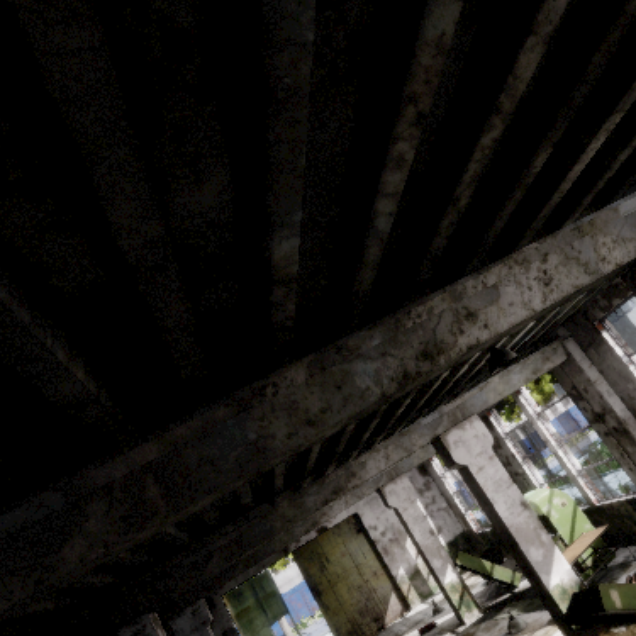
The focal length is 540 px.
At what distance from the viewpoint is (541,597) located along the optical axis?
853 cm

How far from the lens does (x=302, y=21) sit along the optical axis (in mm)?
1419

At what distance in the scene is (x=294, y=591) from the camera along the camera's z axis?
36826mm

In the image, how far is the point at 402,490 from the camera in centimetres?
1455

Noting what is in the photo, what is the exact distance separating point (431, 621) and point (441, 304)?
15462mm

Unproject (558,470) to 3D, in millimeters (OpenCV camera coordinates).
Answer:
(14207, 9008, 30663)

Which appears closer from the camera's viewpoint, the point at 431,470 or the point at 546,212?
the point at 546,212

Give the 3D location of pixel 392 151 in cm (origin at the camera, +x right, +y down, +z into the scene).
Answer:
(30, -65, 213)

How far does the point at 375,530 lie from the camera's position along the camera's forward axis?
1993 cm

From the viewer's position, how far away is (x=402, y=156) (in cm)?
220

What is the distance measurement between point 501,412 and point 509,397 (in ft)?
14.5

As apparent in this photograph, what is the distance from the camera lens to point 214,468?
2987 mm

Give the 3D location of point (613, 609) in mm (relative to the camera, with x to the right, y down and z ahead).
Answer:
(3857, 3811, 6697)

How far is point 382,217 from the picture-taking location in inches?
101

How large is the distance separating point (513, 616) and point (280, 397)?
10445mm

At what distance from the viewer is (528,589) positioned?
42.0 ft

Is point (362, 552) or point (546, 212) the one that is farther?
point (362, 552)

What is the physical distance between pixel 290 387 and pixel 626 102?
2.43 m

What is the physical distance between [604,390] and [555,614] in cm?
399

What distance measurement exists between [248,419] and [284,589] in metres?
45.3
